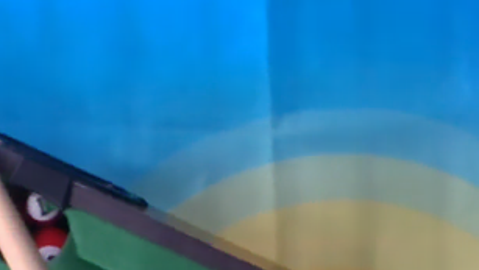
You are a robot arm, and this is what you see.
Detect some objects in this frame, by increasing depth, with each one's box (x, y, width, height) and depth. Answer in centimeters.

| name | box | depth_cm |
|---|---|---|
| red billiard ball | [25, 192, 37, 34] | 31.9 |
| red billiard ball | [34, 226, 35, 36] | 32.1 |

